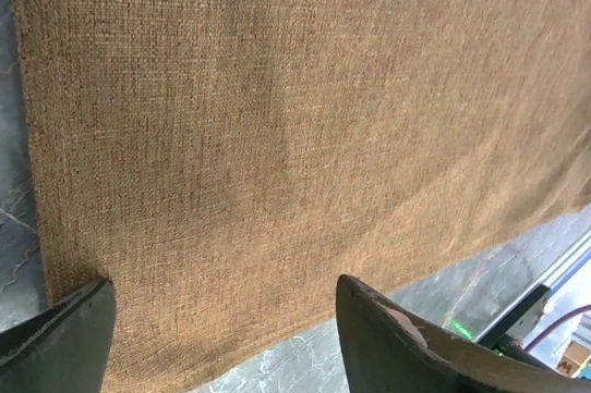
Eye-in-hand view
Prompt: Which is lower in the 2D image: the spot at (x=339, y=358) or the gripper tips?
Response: the spot at (x=339, y=358)

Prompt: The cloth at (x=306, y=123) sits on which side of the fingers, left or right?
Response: right

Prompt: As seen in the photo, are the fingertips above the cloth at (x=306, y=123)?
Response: no

